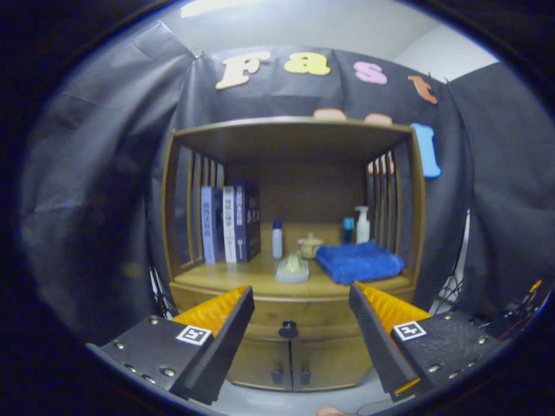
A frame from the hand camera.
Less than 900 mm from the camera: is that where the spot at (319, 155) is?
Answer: Yes
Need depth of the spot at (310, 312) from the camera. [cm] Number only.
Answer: 30.3
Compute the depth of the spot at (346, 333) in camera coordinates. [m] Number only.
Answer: 0.292
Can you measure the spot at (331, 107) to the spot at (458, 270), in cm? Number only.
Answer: 133.8
